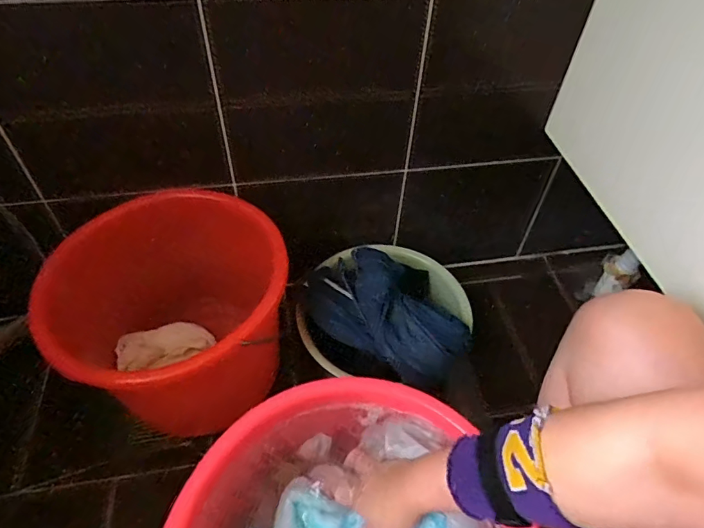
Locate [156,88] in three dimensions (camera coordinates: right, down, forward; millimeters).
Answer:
(-295, -265, 729)

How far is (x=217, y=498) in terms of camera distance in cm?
49.8

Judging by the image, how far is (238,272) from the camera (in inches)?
34.64

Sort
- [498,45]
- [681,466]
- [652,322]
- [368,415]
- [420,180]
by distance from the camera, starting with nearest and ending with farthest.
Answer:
[681,466]
[652,322]
[368,415]
[498,45]
[420,180]

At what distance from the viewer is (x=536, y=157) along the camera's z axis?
0.892 metres

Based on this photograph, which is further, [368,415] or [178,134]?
[178,134]

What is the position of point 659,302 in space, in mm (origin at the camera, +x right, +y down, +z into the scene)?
(303, 38, 475)

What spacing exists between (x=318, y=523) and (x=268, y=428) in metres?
0.112

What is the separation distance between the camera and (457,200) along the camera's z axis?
104.3 cm

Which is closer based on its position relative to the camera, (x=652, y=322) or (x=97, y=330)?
(x=652, y=322)

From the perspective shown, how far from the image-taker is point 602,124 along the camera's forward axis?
0.846 m

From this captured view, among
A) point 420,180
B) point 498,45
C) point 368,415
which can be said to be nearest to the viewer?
point 368,415

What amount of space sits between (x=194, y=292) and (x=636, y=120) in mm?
840

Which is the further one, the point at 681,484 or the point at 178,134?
the point at 178,134

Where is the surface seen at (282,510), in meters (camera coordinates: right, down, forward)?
(-0.074, 0.262, 0.511)

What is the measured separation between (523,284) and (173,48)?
32.09 inches

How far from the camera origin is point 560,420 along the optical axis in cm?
35.9

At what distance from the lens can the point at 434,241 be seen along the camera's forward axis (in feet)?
3.773

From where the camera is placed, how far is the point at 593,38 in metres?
0.676

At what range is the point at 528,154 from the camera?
896mm

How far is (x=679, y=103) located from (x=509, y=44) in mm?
298

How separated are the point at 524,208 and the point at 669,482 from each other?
0.792 metres

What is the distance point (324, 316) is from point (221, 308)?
0.735 ft
